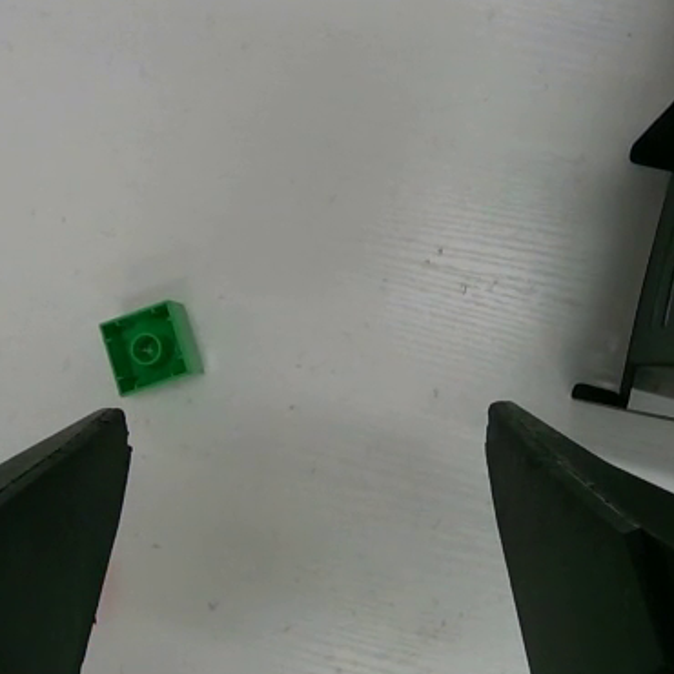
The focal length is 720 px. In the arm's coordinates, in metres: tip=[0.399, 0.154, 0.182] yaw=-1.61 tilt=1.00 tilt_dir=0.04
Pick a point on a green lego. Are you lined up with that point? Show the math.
Green lego: at (152, 348)
Going straight down, the gripper lands at: (365, 416)
Offset right in the image ≈ -0.087 m
Offset up in the image ≈ 0.029 m
Image right, in the arm's axes = (cos(yaw), sin(yaw)) = (cos(-1.61), sin(-1.61)) = (-0.039, -0.999)
Image up, in the arm's axes = (-sin(yaw), cos(yaw)) = (0.999, -0.039)
Move = offset right × image right + offset up × image up = -0.087 × (-0.039, -0.999) + 0.029 × (0.999, -0.039) = (0.032, 0.086) m
New position = tip + move = (0.399, 0.154) + (0.032, 0.086) = (0.431, 0.240) m
Distance to move = √(0.032² + 0.086²) = 0.092 m
Lined up (within 0.02 m)? 0.092 ≥ 0.02, so no
